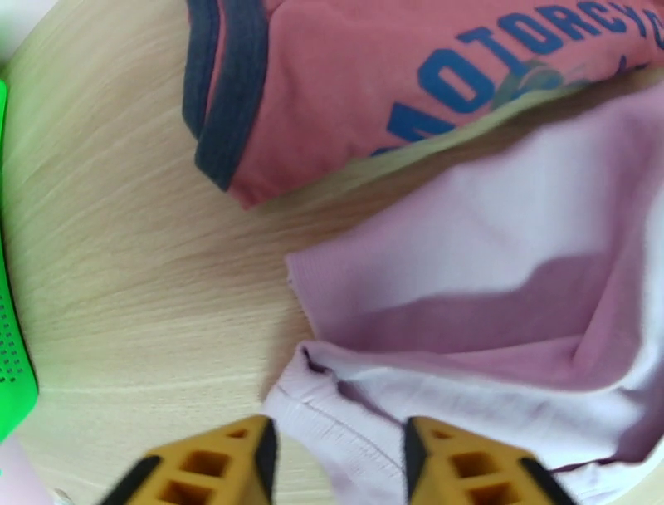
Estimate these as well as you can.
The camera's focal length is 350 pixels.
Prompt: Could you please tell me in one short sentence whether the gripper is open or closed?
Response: The gripper is open.

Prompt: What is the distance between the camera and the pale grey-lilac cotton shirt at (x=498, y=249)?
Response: 11.8 cm

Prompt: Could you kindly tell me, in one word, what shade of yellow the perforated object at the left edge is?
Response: Green

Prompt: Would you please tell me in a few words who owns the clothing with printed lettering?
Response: Sorry, the photo can't show that.

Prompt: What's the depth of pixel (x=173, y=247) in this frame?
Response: 14.9 cm

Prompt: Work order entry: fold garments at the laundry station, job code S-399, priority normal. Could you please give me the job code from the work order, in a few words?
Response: The job code is S-399.

